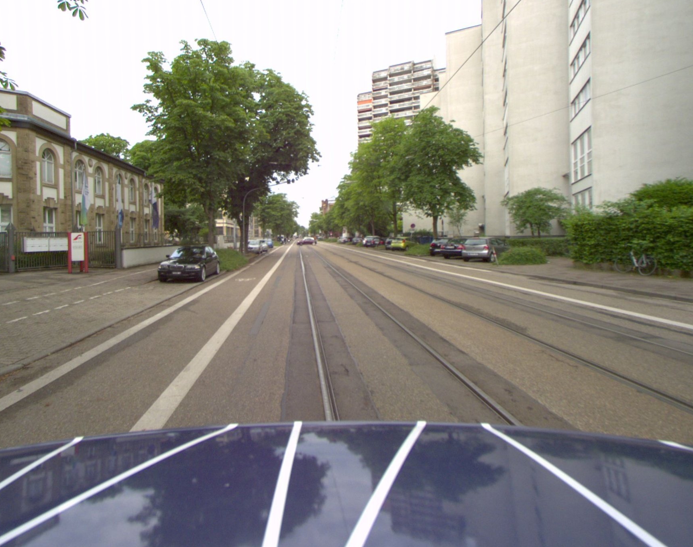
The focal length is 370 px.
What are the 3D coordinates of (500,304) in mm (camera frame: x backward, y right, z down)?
(-9045, 3421, 676)

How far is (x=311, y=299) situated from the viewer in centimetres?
981

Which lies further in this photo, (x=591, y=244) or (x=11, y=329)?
(x=591, y=244)

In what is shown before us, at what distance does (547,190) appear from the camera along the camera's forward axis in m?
30.4

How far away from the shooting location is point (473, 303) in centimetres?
918

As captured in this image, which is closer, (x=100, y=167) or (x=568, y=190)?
(x=100, y=167)

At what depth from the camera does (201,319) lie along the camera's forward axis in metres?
7.68

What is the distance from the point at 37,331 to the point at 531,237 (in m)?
32.3

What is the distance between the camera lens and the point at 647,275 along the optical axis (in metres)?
13.4

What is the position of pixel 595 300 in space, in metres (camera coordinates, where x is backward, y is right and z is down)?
(-10.14, 6.08, 0.61)

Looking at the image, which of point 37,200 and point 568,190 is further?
point 568,190

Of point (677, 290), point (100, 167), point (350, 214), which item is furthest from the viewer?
point (350, 214)

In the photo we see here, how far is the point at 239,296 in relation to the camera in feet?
34.5

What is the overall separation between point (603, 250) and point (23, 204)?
27.0 meters

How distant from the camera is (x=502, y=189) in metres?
36.4

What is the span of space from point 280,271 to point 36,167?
1516 cm

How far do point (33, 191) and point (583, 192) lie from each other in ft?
111

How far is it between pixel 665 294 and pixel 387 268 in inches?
396

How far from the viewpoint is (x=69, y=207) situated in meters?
20.8

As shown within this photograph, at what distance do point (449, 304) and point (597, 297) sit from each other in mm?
4353

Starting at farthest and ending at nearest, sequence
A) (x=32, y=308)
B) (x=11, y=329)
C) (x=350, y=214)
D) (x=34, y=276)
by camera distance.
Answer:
(x=350, y=214) > (x=34, y=276) > (x=32, y=308) > (x=11, y=329)

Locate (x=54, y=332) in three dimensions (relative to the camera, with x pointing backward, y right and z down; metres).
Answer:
(-6.47, -5.62, 1.15)

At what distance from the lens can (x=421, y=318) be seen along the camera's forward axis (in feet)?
25.0
